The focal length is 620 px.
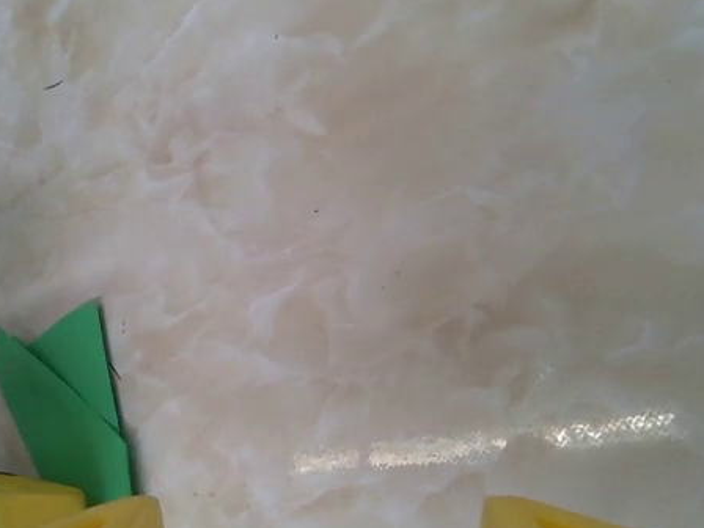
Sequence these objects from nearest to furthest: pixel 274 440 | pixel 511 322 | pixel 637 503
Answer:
1. pixel 637 503
2. pixel 511 322
3. pixel 274 440

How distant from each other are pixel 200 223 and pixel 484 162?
105 mm

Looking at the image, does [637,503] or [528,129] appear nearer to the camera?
[637,503]

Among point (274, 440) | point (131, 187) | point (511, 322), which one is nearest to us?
point (511, 322)

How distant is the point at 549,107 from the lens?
0.556 feet

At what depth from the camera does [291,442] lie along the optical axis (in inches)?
7.41

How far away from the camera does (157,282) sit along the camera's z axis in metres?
0.229

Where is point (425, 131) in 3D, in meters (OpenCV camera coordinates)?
(0.021, -0.039, 0.186)

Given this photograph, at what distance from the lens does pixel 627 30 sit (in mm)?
163

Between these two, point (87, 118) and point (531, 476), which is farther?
point (87, 118)

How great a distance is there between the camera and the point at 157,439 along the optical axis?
21.5 centimetres

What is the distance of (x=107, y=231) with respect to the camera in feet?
0.812

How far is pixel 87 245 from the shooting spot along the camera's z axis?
0.252 m

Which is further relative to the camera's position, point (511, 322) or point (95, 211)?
point (95, 211)

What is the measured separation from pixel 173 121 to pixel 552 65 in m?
0.142

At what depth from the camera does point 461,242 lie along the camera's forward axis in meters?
0.174

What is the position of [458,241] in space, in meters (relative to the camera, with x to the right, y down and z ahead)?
(0.029, -0.006, 0.175)

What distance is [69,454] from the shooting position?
228mm

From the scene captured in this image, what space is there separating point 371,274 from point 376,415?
0.042 m

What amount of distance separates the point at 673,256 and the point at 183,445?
16.0cm

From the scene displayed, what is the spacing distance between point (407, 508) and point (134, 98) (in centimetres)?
19.3

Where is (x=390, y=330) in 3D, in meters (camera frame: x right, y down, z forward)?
(0.011, 0.019, 0.179)

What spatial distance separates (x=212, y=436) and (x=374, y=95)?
0.404ft
